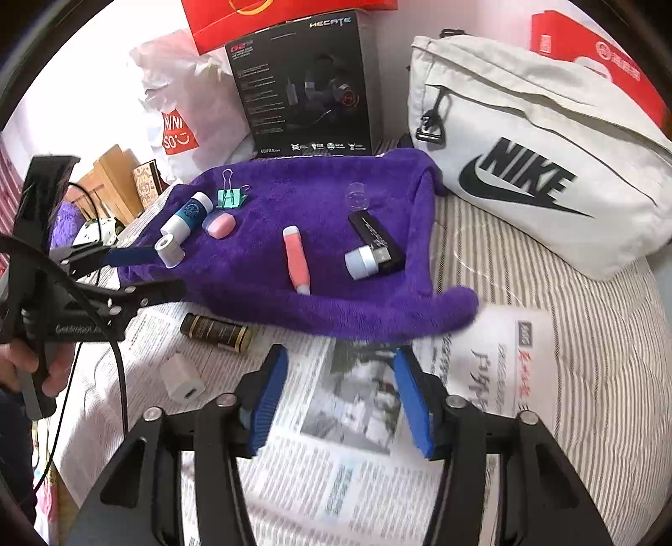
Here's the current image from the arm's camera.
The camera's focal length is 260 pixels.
(1) What distance is pixel (x=421, y=415) from the camera at (millimeters)? A rough figure will do.
Solution: about 75mm
(2) In this picture, how far from the camera is pixel (x=427, y=430) (millimeters)? A rough figure will do.
Solution: about 69mm
(3) Does pixel (x=254, y=278) sit beyond the 100mm mark from the camera? Return a boolean.
Solution: true
(4) Range to pixel (x=182, y=370) (millimeters)? A rough figure will do.
Solution: about 162mm
(5) Is pixel (x=339, y=245) farther from the camera than pixel (x=370, y=252)? Return a boolean.
Solution: true
(6) I'd like the distance from the camera to pixel (x=130, y=373). Report lengths in millimeters. A rough figure will do.
Solution: about 186mm
(7) Give an estimate of the distance between pixel (x=421, y=415) and pixel (x=254, y=278). Report lengths in millimeters. A rough figure will do.
Solution: about 197mm
(8) Tell me the distance between pixel (x=370, y=252) and pixel (x=339, y=245). Report lengths in millimeters. A rough figure will do.
Solution: about 51mm
